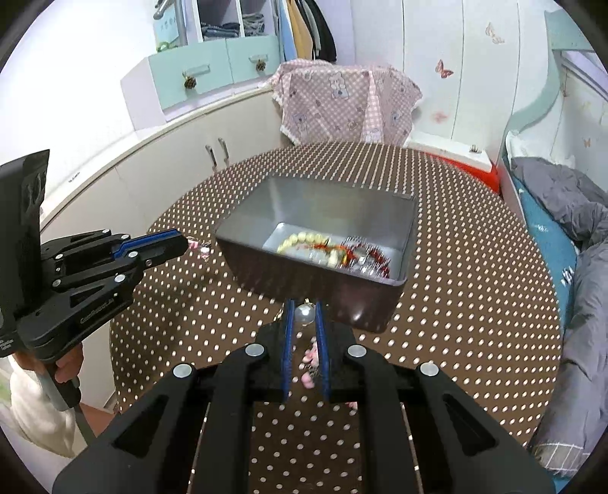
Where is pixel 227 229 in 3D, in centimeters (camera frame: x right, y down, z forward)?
(-6.2, -1.6, 18.6)

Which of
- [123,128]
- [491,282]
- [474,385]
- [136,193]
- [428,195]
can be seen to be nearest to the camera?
[474,385]

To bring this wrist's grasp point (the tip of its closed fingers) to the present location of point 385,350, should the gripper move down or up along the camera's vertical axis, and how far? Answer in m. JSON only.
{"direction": "down", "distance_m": 0.040}

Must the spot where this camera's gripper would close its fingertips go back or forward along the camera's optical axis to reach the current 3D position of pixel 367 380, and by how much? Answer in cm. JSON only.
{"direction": "back", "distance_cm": 6.7}

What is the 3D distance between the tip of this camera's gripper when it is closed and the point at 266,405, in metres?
0.079

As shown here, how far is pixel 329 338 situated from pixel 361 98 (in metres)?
0.990

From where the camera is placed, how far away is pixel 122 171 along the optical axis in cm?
51.7

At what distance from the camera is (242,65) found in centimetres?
79.6

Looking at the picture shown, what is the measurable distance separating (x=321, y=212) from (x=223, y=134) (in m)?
0.768

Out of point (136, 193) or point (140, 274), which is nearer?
point (140, 274)

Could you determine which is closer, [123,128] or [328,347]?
[328,347]

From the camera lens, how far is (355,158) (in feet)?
1.226

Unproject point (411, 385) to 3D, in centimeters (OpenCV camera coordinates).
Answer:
(3.6, 4.6, 6.3)

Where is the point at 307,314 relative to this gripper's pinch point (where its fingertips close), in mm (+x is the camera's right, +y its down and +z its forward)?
(1, -1, -5)

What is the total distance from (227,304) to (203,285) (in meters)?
0.039

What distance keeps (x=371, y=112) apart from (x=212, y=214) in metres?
0.806

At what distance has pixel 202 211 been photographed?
31.0cm

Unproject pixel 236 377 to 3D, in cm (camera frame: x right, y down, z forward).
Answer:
(-2.1, 4.0, 6.3)

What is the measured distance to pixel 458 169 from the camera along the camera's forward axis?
32.7 cm

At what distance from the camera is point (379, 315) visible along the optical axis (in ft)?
0.488

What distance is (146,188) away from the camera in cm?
60.9

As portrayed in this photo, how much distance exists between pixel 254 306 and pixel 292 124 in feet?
3.507

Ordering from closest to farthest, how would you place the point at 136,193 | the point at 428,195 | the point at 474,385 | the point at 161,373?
the point at 474,385 < the point at 161,373 < the point at 428,195 < the point at 136,193

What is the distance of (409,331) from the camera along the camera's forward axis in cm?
16.6

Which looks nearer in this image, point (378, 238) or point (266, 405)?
point (266, 405)

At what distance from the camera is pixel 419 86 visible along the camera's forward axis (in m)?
1.113

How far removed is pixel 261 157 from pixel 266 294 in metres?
0.301
